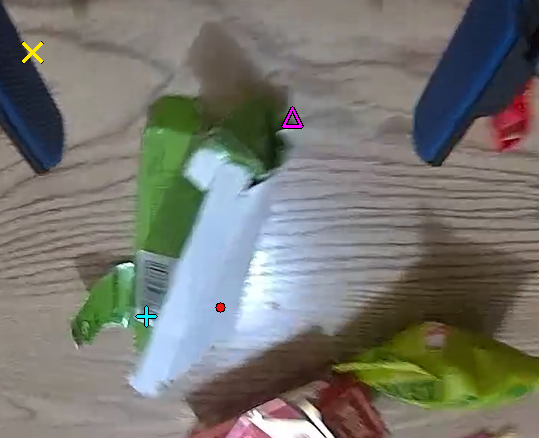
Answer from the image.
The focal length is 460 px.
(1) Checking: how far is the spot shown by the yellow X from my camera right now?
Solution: Its depth is about 142 millimeters.
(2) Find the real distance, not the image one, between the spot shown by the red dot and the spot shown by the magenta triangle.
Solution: The distance is about 76 millimeters.
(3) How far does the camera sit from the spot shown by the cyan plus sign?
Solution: 197 millimeters.
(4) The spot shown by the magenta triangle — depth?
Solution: The spot shown by the magenta triangle sits about 164 millimeters away.
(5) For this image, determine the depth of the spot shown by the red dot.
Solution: It's roughly 172 millimeters from the lens.
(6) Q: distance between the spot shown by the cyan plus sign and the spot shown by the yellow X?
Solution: ~123 millimeters
